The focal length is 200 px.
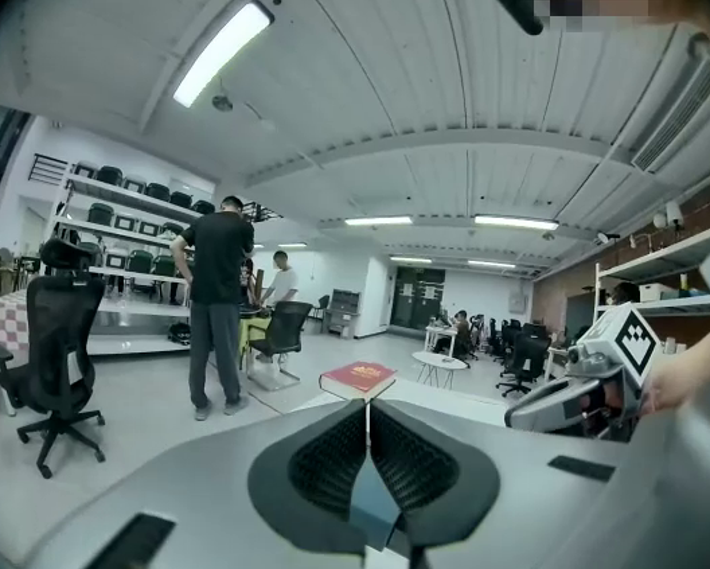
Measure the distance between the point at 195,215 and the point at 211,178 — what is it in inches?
39.23

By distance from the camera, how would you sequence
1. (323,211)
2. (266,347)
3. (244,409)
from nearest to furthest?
(244,409) → (266,347) → (323,211)

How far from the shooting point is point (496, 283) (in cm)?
485.1

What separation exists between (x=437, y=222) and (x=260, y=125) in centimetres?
323.1

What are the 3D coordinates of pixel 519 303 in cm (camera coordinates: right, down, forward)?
(451.2, 46.3, 460.2)

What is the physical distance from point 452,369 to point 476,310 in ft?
14.19

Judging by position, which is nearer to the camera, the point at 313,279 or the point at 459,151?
the point at 459,151

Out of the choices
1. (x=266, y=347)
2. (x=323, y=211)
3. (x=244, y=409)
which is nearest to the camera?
(x=244, y=409)

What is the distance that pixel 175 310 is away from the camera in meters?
2.24

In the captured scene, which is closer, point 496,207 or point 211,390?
point 211,390

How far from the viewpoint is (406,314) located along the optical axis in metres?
5.65

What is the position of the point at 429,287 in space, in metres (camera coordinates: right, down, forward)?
(2.076, 0.062, 5.438)

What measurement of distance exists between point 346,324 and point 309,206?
306.2cm

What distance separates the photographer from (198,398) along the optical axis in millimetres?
1294

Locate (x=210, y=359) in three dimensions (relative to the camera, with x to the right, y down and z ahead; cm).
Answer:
(-195.3, 98.2, 231.2)

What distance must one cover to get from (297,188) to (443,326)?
414.1 centimetres

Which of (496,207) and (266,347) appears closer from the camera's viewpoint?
(266,347)

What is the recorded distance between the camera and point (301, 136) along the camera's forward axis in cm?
213.3

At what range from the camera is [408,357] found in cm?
401.1

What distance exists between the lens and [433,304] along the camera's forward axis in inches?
211.32

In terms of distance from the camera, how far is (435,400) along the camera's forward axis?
61.4 cm

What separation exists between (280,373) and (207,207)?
8.021 ft

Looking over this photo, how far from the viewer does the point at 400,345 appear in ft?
16.40
